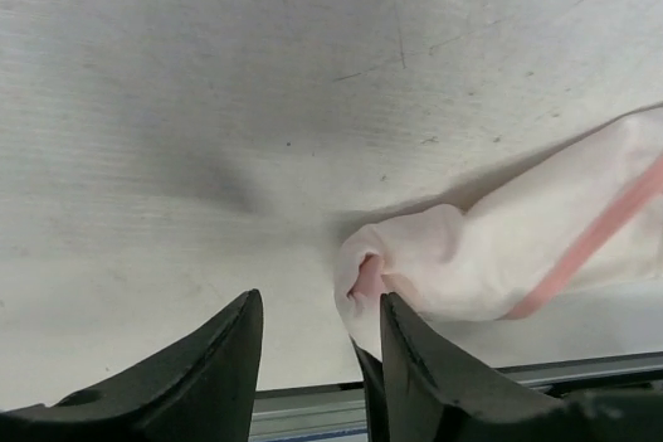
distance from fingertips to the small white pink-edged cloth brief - 0.125 m
